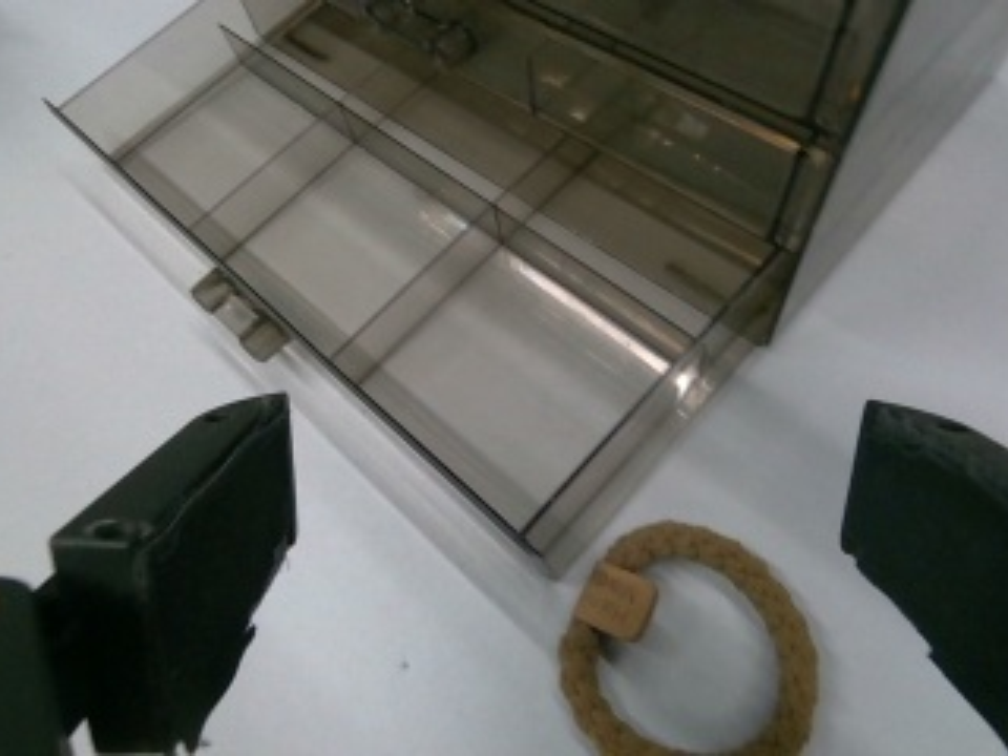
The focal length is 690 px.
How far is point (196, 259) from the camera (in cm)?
22.9
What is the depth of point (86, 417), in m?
0.21
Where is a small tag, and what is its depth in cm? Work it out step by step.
Location: (618, 596)
Edges: (586, 586), (648, 617)
Span in the image = √((648 - 586)² + (617 - 586)²) = 69 px
True span ≈ 1.5 cm
Depth = focal length · true span / span in the image = 690 · 1.5 / 69 = 15.0 cm
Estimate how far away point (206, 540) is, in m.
0.07
